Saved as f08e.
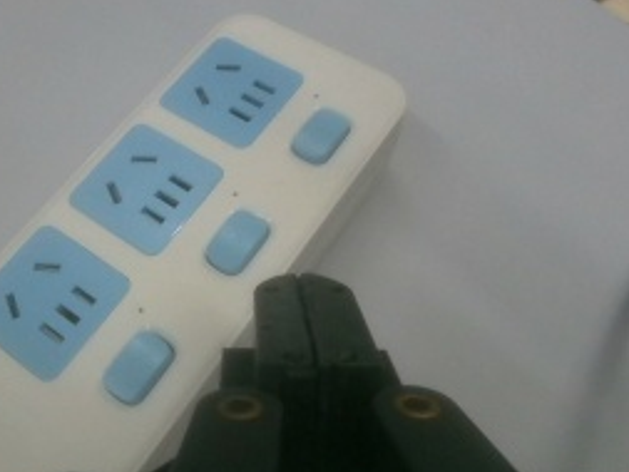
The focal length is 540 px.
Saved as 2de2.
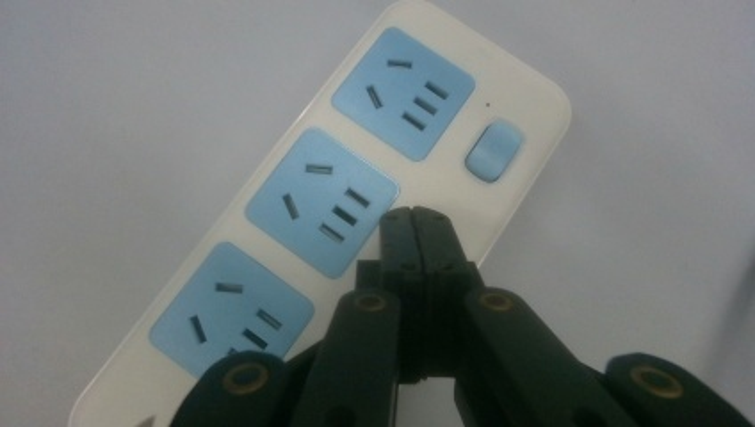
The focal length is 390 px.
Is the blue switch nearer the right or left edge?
right

